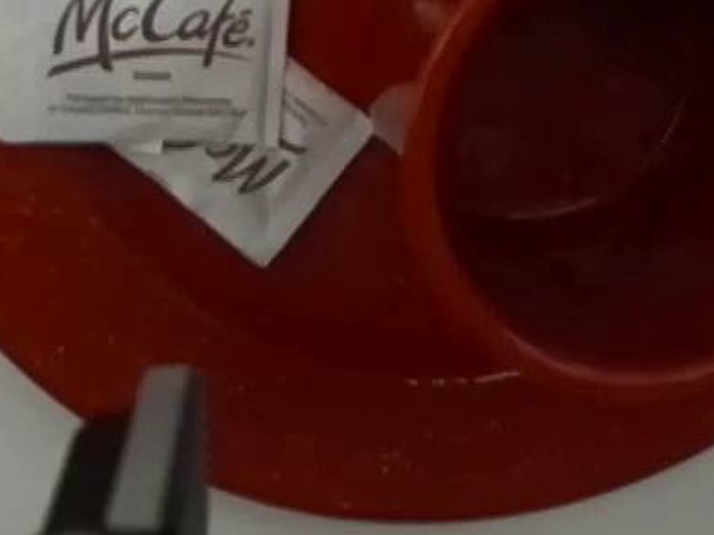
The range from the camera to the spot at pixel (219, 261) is 31.2 cm.
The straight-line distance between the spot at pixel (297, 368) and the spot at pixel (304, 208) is 3.9 cm.
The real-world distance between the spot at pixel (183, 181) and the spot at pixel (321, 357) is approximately 5.4 cm.
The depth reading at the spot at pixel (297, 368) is 32.0 cm.
